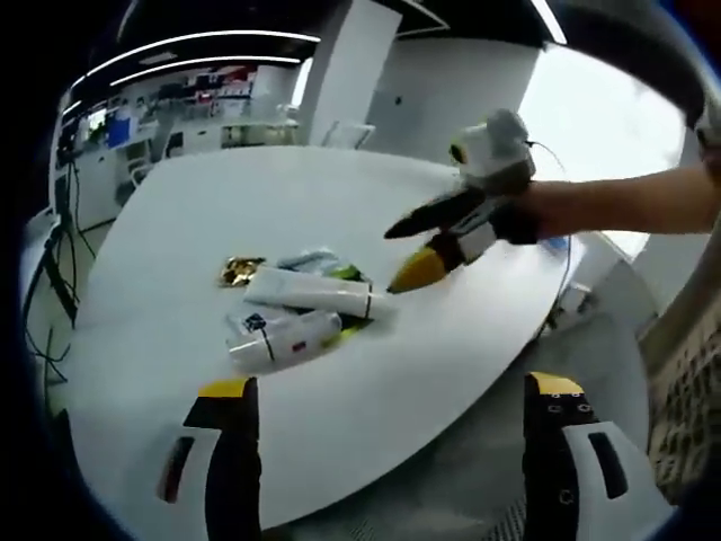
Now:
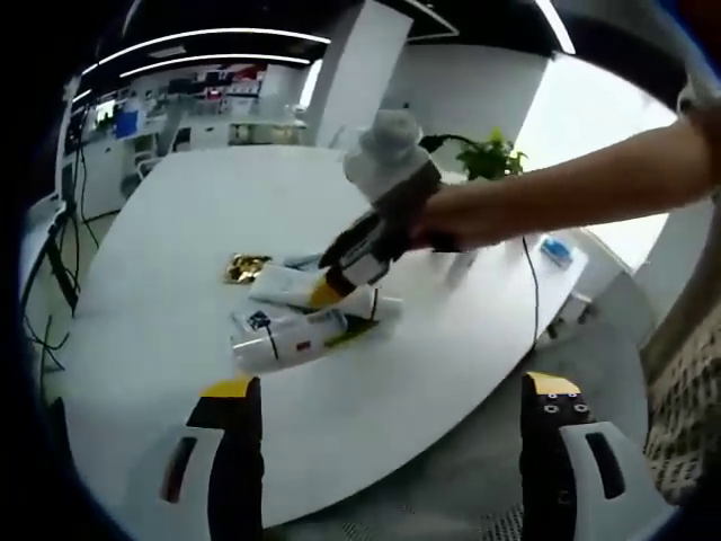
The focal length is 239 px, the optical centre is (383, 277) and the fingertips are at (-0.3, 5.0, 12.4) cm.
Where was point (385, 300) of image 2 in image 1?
[380, 298]
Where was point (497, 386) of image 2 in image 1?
[499, 376]
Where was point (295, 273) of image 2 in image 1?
[289, 274]
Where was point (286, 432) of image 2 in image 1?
[285, 432]
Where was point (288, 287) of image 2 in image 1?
[283, 289]
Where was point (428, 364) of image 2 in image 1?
[426, 360]
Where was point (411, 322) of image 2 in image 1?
[408, 320]
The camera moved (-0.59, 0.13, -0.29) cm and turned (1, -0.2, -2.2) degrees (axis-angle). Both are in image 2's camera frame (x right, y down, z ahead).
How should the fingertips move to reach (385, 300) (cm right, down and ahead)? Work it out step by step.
Match in image 1: (380, 298)
Lens distortion: small
Corrected for the turn = (380, 298) rotated by (-1, 0.2, 2.2) degrees = (380, 302)
Disparity in x = 380 − 385 = -5 px, too small to triangulate
Depth by eye ≈ 28.9 cm
Right of the camera = (x − centre x) × depth ÷ focal length = (385 − 383) × 28.9 ÷ 239 = 0.2 cm
Down from the camera = (y − centre y) × depth ÷ focal length = (300 − 277) × 28.9 ÷ 239 = 2.8 cm
Offset = (right, down, depth) − fingertips = (0.2, 2.8, 28.9) − (-0.3, 5.0, 12.4) = (0.5, -2.2, 16.5) cm
Is that point where the fingertips would close? no
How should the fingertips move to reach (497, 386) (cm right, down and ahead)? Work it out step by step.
Match in image 1: (499, 376)
Lens distortion: too large to triangulate
Depth by eye ≈ 26.6 cm
Right of the camera ≈ 15.1 cm
Down from the camera ≈ 14.4 cm
Offset = (right, down, depth) − fingertips = (15.1, 14.4, 26.6) − (-0.3, 5.0, 12.4) = (15.4, 9.4, 14.2) cm
Is that point where the fingertips would close? no
